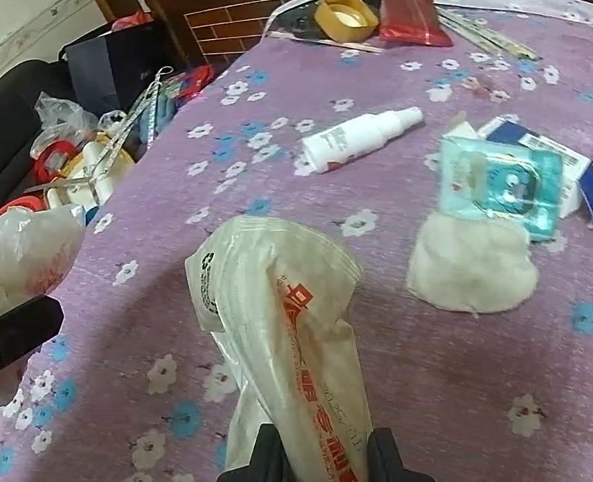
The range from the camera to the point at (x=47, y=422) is 24.2cm.
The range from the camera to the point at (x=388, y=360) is 20.7cm.
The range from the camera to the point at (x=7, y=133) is 103.0cm.
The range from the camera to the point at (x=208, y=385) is 22.9cm.
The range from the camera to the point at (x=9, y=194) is 103.5cm.
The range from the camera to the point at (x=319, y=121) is 37.7cm.
